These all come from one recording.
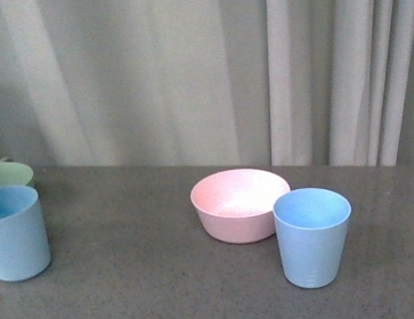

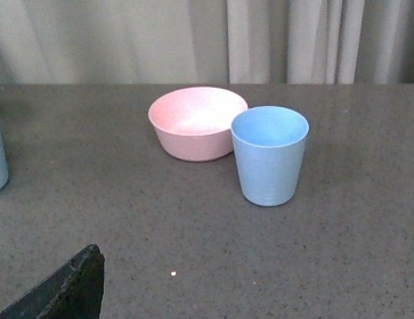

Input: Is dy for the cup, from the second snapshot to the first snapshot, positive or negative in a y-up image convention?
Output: negative
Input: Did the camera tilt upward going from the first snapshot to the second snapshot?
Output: no
